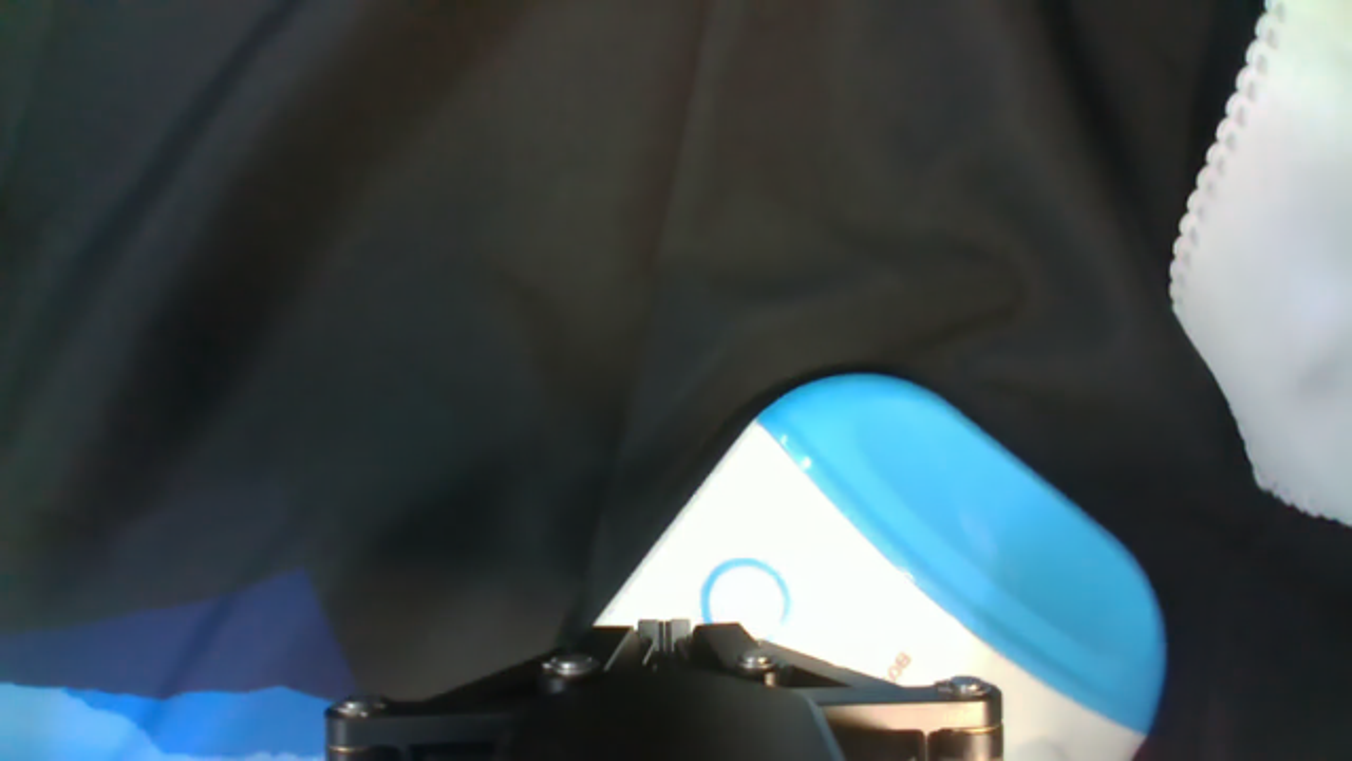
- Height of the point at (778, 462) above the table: 1.8 cm.
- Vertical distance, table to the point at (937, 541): 2.3 cm.
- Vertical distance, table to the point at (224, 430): 0.0 cm.
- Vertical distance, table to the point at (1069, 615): 1.9 cm.
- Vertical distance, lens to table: 30.1 cm.
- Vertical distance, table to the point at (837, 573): 2.4 cm.
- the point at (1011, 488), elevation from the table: 1.5 cm.
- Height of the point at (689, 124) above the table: 0.0 cm.
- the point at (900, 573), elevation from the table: 2.5 cm.
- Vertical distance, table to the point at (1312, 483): 2.1 cm.
